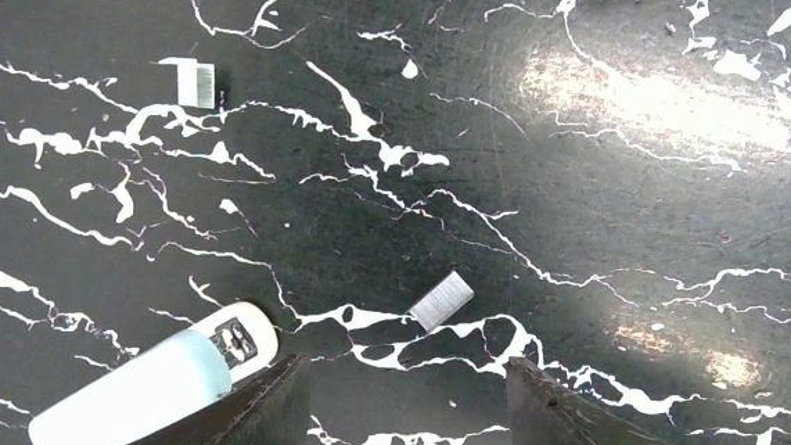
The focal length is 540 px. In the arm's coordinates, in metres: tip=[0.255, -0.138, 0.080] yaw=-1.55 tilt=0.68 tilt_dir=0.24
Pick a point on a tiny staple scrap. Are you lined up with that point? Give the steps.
Tiny staple scrap: pixel (449, 294)
Where the gripper would land if lowered straight down: (438, 313)
Offset right in the image ≈ 0.004 m
Offset up in the image ≈ 0.008 m
Image right, in the arm's axes = (cos(yaw), sin(yaw)) = (cos(-1.55), sin(-1.55)) = (0.021, -1.000)
Image up, in the arm's axes = (-sin(yaw), cos(yaw)) = (1.000, 0.021)
Move = offset right × image right + offset up × image up = 0.004 × (0.021, -1.000) + 0.008 × (1.000, 0.021) = (0.008, -0.004) m
Goal = tip + move = (0.255, -0.138) + (0.008, -0.004) = (0.263, -0.142) m
Distance to move = √(0.008² + (-0.004)²) = 0.009 m
Lined up (within 0.02 m)? 0.009 < 0.02, so yes
